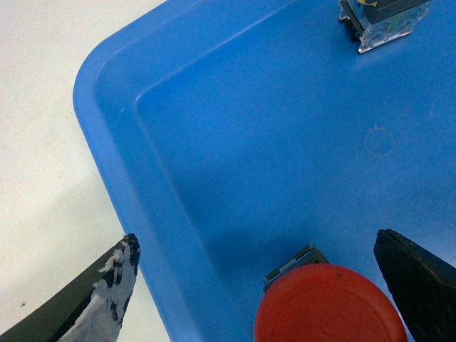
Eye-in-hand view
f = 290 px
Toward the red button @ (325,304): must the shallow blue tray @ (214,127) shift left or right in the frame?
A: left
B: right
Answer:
B
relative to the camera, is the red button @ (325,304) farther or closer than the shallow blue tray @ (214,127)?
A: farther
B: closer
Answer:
B
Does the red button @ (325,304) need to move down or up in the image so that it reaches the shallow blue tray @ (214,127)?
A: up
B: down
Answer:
A
